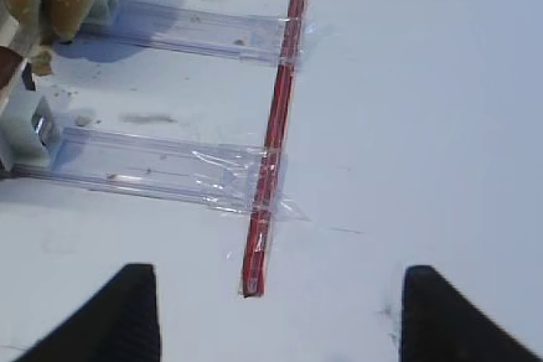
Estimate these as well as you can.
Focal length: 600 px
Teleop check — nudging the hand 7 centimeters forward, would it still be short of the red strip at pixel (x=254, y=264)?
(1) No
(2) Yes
(2) Yes
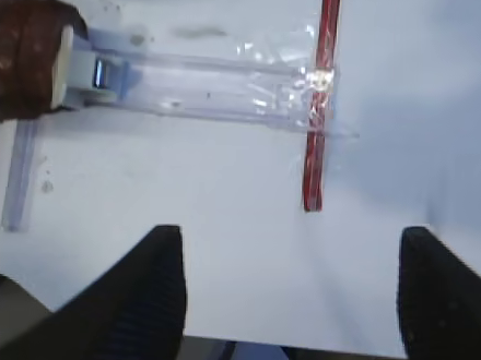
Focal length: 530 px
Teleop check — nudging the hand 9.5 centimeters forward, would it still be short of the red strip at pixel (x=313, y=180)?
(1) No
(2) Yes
(2) Yes
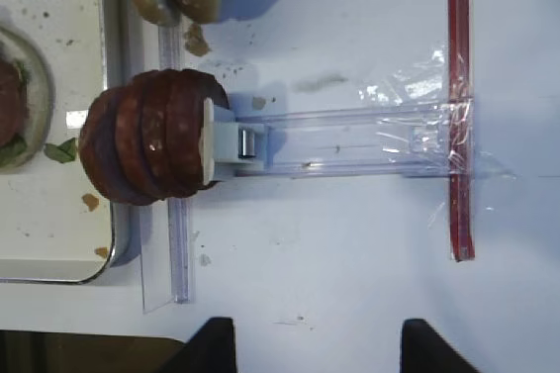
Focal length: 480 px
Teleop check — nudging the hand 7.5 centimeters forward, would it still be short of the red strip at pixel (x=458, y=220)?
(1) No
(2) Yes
(2) Yes
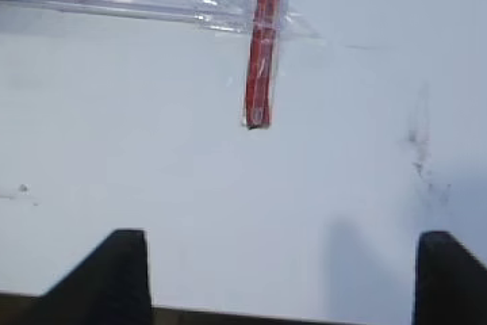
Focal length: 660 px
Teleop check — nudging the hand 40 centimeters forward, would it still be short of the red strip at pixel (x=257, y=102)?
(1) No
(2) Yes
(1) No
